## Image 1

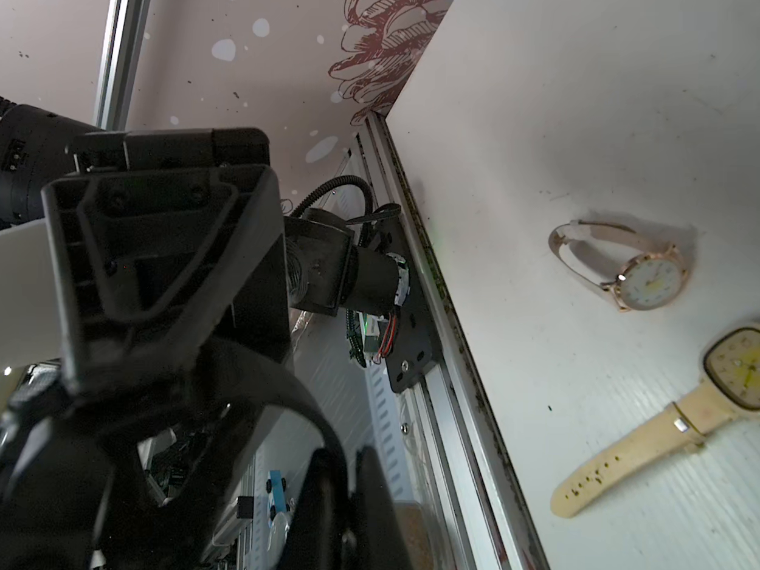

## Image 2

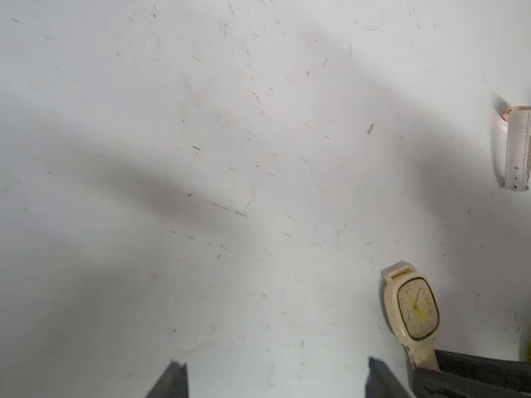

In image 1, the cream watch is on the right.
